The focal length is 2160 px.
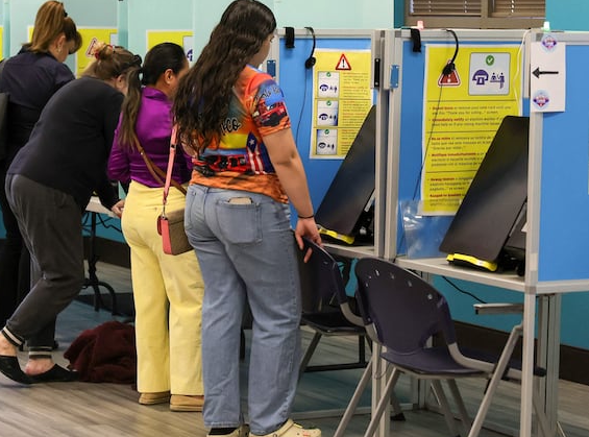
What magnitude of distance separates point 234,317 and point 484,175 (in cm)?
105

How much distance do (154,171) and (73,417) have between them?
0.94 metres

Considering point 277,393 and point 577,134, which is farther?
point 277,393

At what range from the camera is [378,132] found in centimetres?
662

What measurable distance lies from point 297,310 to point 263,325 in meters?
0.12

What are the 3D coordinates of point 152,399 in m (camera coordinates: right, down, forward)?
(-0.53, 0.68, 8.05)

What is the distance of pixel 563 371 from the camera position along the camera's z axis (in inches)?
350

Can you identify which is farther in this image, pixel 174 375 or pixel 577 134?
pixel 174 375

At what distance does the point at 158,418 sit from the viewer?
7738 millimetres

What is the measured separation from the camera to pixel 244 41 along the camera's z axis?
666 centimetres

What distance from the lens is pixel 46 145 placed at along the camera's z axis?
8185 millimetres

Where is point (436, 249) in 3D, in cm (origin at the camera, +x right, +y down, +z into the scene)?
(44, 10, 674)

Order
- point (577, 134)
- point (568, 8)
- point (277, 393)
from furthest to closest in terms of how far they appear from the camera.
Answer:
point (568, 8), point (277, 393), point (577, 134)

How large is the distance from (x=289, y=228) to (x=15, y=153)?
250 centimetres

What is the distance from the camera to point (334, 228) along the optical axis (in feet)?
23.7

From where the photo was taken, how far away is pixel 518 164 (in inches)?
250

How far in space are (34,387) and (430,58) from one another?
2.62 metres

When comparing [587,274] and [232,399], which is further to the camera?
[232,399]

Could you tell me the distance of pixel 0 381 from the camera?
863 cm

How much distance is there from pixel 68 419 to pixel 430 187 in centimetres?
177

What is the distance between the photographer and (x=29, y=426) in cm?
751

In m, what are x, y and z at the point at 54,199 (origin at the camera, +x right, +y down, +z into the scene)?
(-0.92, -0.07, 8.24)

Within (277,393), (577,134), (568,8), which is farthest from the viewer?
(568,8)
